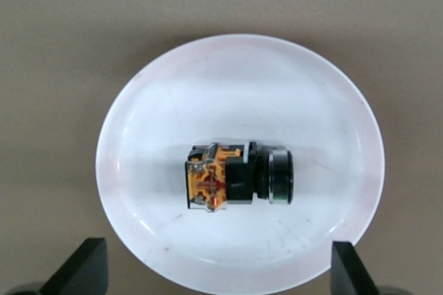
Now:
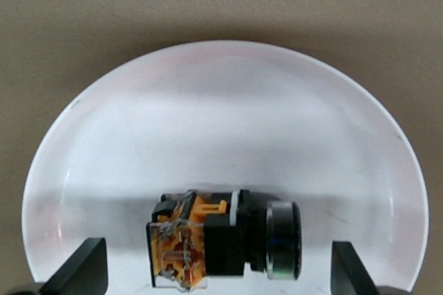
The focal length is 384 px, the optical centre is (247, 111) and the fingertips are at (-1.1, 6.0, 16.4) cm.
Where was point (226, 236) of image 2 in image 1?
[240, 171]
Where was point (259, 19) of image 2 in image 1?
[265, 19]
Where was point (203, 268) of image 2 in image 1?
[224, 194]
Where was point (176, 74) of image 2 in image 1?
[205, 58]
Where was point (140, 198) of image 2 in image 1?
[177, 149]
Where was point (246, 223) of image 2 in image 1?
[254, 163]
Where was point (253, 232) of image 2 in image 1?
[259, 170]
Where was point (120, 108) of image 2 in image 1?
[165, 82]
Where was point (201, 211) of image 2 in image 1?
[222, 155]
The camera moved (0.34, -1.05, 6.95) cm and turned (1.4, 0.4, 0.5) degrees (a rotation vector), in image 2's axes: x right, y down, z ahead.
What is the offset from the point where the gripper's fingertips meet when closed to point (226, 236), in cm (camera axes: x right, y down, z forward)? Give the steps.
Match in image 1: (240, 171)
Lens distortion: small
With the camera's turn undone = (240, 171) rotated by (-1.4, -0.4, -0.5) degrees = (238, 181)
Parallax in y = 181 - 236 = -55 px
Pixels from centre = 181 - 111 = 70 px
Depth = (focal length * move down - pixels from centre * move ahead) / parallax = (384 * (-1.05) - 70 * 6.95) / (-55) = (-403.2 - 486.5) / (-55) = -889.7 / (-55) = 16.2 cm
Right of the camera = (x - centre x) * depth / focal length = (226 - 247) * 16.2 / 384 = -0.9 cm
Down from the camera = (y - centre y) * depth / focal length = (236 - 111) * 16.2 / 384 = 5.3 cm
From the fingertips = (right, down, depth) - fingertips = (-0.9, 5.3, 16.2) - (-1.1, 6.0, 16.4) = (0.2, -0.7, -0.2) cm
Between the fingers? yes
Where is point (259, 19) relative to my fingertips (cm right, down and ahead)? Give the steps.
Match in image 1: (265, 19)
Lens distortion: small
With the camera's turn undone = (265, 19) rotated by (-1.4, -0.4, -0.5) degrees = (261, 29)
Parallax in y = 29 - 19 = 10 px
Pixels from centre = 29 - 111 = -82 px
Depth = (focal length * move down - pixels from centre * move ahead) / parallax = (384 * (-1.05) - (-82) * 6.95) / 10 = (-403.2 - (-569.9)) / 10 = 166.7 / 10 = 16.7 cm
Right of the camera = (x - centre x) * depth / focal length = (259 - 247) * 16.7 / 384 = 0.5 cm
Down from the camera = (y - centre y) * depth / focal length = (19 - 111) * 16.7 / 384 = -4.0 cm
From the fingertips = (right, down, depth) - fingertips = (0.5, -4.0, 16.7) - (-1.1, 6.0, 16.4) = (1.6, -10.0, 0.3) cm
Between the fingers? no
